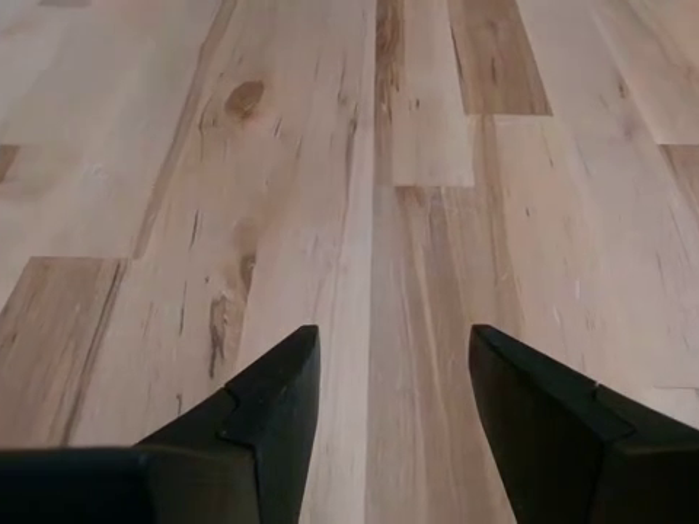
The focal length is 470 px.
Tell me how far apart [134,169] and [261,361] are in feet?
0.528

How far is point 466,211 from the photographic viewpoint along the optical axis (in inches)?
7.71

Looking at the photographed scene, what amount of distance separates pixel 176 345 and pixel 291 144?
10.6 cm

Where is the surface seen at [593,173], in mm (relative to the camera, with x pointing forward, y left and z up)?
(208, -108, 39)

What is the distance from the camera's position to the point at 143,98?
0.241 metres

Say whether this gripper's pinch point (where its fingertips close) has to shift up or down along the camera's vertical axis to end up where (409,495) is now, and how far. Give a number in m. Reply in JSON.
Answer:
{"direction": "down", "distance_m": 0.048}

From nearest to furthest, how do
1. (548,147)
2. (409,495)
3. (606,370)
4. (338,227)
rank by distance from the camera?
(409,495), (606,370), (338,227), (548,147)

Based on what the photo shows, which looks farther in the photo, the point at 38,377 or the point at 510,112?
the point at 510,112

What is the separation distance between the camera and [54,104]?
0.239 meters

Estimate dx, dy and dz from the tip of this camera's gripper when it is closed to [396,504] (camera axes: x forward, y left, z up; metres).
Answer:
(0.025, -0.002, -0.050)

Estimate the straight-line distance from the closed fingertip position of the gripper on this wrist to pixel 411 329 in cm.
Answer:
5.7

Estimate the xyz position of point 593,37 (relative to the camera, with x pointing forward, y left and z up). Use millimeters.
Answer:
(272, -142, 131)

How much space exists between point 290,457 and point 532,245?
142mm

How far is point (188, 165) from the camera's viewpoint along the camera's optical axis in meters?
0.213

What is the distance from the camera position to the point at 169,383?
15.5 centimetres

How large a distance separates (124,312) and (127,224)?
0.137ft

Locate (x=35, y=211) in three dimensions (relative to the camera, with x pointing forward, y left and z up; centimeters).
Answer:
(19.8, 13.1, 2.1)

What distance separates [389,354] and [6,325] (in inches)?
5.34

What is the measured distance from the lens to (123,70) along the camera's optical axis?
0.837ft

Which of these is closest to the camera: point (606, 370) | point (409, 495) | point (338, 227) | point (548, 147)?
point (409, 495)

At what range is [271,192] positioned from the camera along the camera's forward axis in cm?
20.3

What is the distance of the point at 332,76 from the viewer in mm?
251

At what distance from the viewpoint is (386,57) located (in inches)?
10.25

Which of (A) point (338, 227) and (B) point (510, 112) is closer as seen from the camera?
(A) point (338, 227)

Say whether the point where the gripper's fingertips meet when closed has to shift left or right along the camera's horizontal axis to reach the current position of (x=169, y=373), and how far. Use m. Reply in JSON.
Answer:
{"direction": "left", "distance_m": 0.071}

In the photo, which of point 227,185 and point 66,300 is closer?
point 66,300

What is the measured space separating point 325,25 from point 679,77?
19.8 cm
